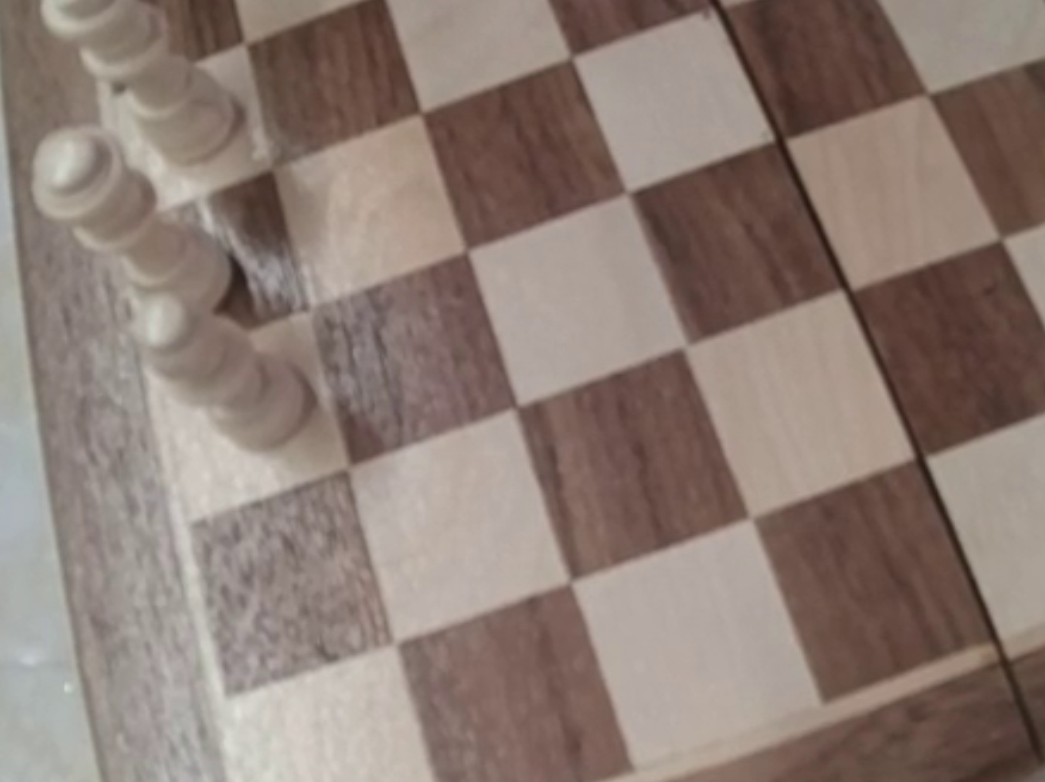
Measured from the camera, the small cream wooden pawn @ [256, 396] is 19.2 cm away.
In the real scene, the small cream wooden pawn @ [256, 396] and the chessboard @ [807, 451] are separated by 8.8 cm, point to point.
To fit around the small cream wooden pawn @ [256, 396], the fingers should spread 1.3 cm.
